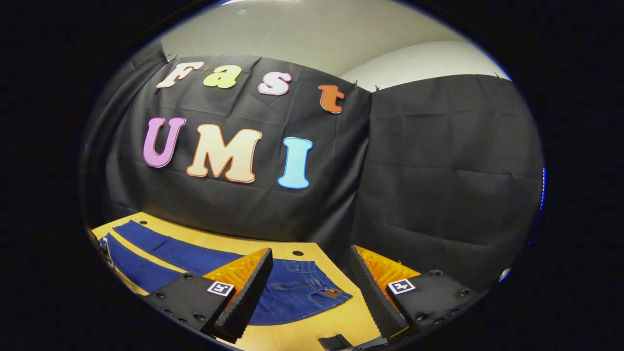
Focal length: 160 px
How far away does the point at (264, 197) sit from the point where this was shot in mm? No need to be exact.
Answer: 750
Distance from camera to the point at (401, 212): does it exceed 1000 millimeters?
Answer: No
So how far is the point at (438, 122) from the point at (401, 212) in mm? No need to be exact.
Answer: 624
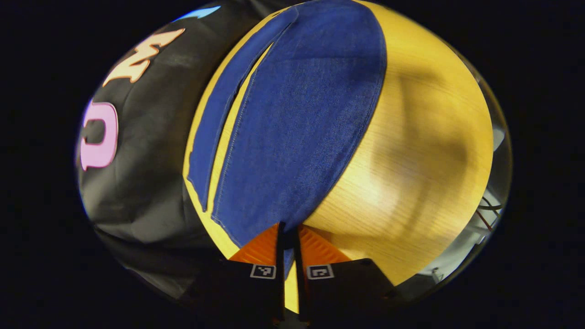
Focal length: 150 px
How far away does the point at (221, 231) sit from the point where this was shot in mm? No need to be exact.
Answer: 236
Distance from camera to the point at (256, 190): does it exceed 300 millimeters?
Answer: No
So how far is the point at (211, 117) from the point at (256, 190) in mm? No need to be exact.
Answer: 264
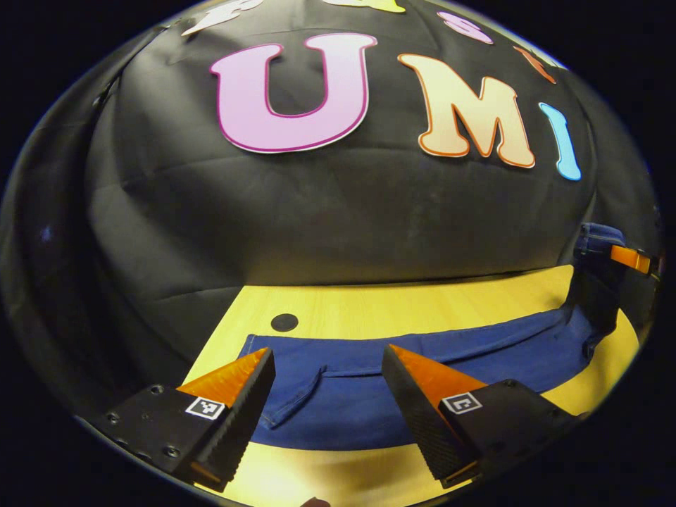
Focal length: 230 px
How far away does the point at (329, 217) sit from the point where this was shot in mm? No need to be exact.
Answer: 406
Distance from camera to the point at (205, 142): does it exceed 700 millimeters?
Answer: No
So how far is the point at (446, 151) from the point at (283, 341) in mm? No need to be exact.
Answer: 485
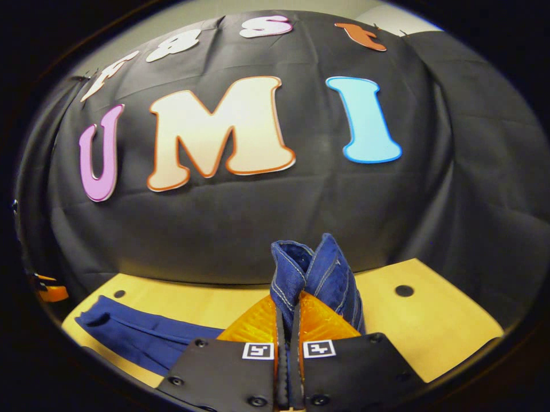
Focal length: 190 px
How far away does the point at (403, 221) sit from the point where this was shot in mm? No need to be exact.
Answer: 432
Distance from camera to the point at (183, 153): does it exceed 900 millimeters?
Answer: No
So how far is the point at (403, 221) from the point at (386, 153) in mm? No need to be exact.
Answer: 232
